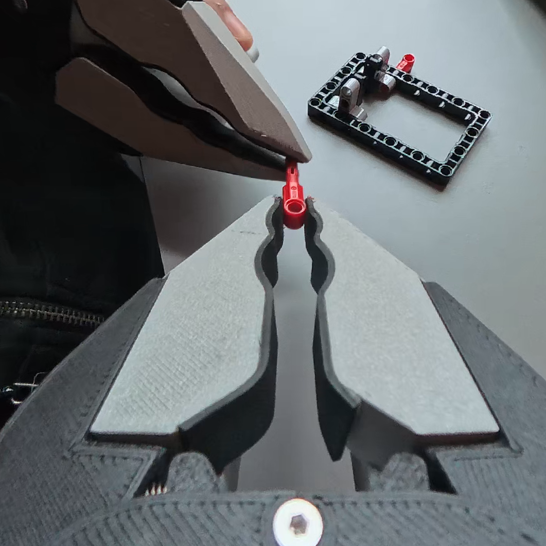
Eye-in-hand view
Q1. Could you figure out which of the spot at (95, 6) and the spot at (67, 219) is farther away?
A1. spot at (67, 219)

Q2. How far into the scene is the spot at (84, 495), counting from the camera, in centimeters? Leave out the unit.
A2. 6.0

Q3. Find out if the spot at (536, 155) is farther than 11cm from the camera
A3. Yep

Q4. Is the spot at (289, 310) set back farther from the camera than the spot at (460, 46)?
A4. Nope

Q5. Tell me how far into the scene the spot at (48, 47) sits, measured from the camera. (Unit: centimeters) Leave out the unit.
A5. 15.5

